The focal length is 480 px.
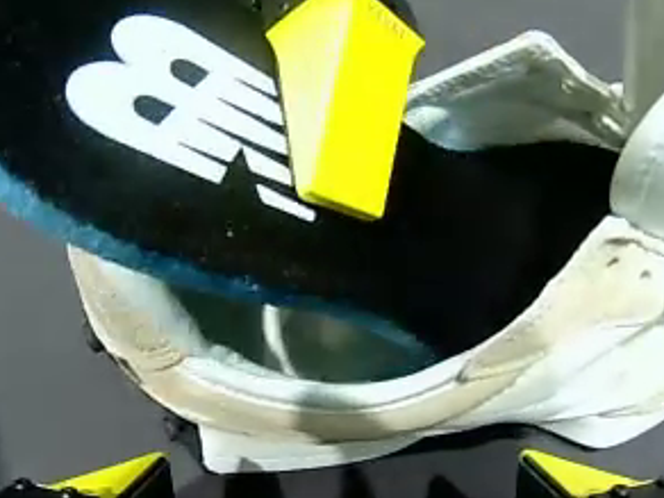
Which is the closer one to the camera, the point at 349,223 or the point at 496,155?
the point at 349,223

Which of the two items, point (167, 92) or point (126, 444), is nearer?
point (167, 92)

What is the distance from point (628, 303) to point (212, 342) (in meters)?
0.094

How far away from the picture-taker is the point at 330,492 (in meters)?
0.164

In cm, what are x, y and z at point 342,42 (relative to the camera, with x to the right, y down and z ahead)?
(0.2, -3.5, 7.7)

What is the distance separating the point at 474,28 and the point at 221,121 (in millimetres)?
282

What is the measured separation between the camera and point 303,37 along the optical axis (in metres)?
0.080

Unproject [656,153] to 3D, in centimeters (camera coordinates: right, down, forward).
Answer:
(5.7, -1.8, 7.0)

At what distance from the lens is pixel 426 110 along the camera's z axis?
127 millimetres

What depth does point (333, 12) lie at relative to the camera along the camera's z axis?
77mm

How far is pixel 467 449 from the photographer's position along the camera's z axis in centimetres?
17.0

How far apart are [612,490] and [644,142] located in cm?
6.1

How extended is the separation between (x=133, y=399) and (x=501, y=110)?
0.576 ft

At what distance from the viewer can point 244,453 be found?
161mm

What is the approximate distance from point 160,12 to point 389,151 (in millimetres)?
47

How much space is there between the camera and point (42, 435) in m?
0.176

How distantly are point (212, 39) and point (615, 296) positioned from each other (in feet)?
0.307

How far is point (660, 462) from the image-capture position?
0.522 feet

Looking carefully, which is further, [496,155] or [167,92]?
[496,155]

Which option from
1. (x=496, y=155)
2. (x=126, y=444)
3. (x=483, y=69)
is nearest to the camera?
(x=483, y=69)

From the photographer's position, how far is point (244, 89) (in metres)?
0.075

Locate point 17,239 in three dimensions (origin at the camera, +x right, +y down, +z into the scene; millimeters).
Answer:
(-174, -8, 226)

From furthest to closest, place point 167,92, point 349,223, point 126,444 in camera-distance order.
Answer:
point 126,444 > point 349,223 > point 167,92
